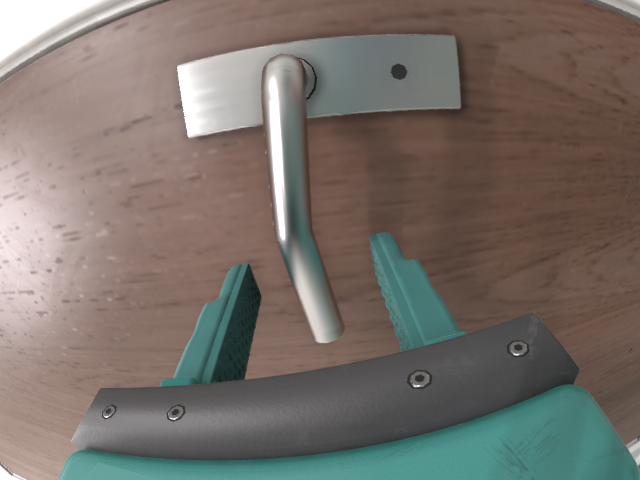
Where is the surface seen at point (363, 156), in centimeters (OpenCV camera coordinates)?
(2.3, -4.5, 17.2)

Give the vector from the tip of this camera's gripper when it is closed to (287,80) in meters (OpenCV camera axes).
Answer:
(-0.008, -0.066, -0.053)

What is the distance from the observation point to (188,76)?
147 millimetres

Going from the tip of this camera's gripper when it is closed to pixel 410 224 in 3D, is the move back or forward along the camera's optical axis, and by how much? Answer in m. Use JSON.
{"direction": "forward", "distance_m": 0.036}

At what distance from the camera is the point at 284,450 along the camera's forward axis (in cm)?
4.7

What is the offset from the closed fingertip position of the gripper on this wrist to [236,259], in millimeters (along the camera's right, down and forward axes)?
(-48, -1, 43)

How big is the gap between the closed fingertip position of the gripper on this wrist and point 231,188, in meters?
0.07

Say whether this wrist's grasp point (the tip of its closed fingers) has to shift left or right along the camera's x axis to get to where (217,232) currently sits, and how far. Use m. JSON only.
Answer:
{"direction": "left", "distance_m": 0.058}

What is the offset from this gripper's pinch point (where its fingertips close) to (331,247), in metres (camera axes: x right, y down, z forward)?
(0.010, -0.008, 0.041)

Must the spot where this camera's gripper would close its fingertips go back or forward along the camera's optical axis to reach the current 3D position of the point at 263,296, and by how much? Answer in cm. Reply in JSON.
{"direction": "forward", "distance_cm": 5.4}

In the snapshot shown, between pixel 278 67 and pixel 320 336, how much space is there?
0.11m

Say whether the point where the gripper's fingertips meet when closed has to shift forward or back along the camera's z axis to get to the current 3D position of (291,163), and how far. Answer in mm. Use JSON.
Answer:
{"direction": "back", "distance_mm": 43}

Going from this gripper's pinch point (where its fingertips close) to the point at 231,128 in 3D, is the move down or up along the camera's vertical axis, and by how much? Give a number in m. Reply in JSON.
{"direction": "up", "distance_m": 0.071}

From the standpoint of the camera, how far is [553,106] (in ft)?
0.52

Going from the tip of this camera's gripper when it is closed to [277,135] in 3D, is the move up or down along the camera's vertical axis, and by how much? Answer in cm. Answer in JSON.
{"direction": "up", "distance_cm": 4.8}

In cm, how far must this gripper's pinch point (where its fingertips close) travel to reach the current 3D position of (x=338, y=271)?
5.0

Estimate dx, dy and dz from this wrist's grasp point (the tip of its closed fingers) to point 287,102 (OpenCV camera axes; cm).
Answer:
(-0.7, -5.8, -5.2)

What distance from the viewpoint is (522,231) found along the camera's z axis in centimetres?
19.2
